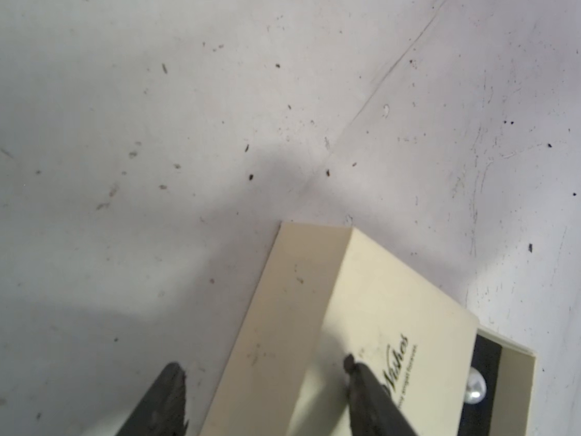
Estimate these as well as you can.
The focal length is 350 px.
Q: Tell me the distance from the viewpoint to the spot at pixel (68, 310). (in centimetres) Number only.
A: 9.1
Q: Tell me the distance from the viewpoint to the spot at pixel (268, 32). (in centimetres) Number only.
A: 12.1
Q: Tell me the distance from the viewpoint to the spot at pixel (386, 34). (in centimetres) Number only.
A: 16.0
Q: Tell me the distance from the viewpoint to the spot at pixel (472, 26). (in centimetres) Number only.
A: 20.7
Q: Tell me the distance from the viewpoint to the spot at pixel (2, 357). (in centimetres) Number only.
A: 8.3
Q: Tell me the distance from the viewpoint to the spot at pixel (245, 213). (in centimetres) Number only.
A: 12.0
